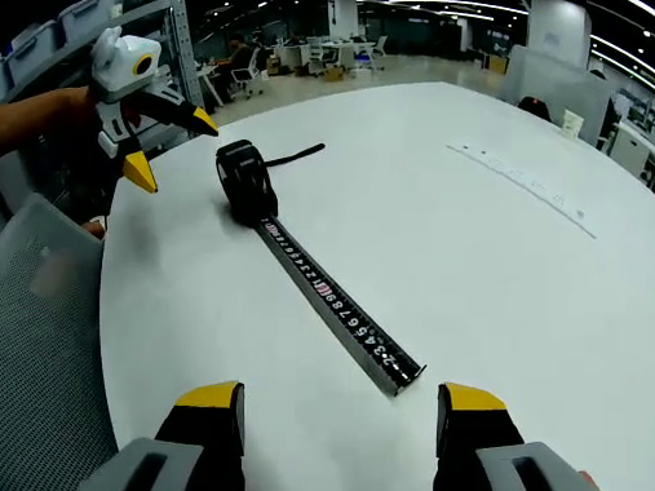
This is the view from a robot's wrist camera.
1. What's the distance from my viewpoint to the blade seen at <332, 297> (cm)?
21.8 centimetres
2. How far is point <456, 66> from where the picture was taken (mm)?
4302 millimetres
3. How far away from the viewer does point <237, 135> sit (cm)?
54.0 centimetres
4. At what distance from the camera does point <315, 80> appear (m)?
3.963 metres
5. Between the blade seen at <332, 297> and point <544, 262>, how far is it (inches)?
9.3 inches
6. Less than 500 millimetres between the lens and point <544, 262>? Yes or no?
yes
